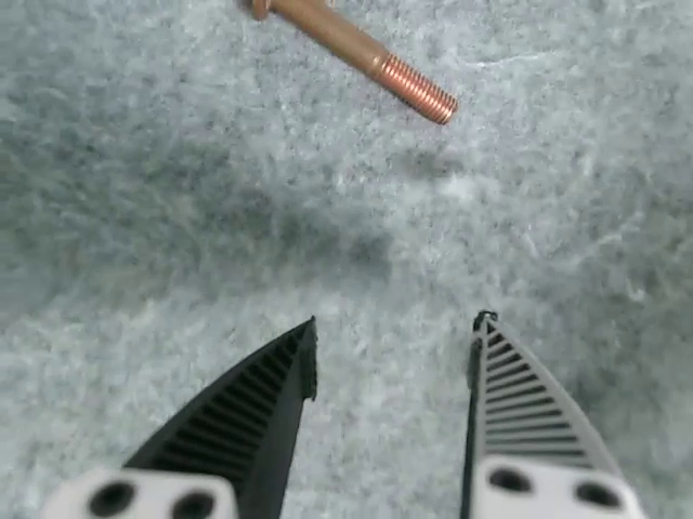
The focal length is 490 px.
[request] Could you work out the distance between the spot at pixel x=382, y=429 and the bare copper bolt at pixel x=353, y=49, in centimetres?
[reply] Best guess: 12.0 cm.
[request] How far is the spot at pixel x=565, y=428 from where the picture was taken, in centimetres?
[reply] Depth: 8.5 cm.
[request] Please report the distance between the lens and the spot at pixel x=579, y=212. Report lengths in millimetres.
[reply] Roughly 166 mm from the viewpoint.
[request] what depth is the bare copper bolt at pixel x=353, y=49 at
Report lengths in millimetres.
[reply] Estimated at 150 mm.
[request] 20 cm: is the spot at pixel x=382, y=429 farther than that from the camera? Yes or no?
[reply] No.
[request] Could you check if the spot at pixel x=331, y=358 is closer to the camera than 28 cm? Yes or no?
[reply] Yes.
